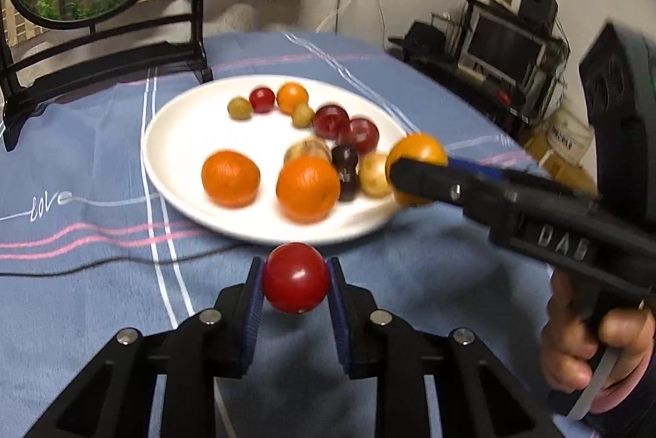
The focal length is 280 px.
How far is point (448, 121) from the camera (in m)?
0.364
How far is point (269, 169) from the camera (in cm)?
24.9
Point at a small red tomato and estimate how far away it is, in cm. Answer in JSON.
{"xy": [297, 284], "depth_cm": 10.2}
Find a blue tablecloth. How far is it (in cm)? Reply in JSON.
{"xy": [67, 269], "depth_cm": 15.1}
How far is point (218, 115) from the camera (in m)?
0.297
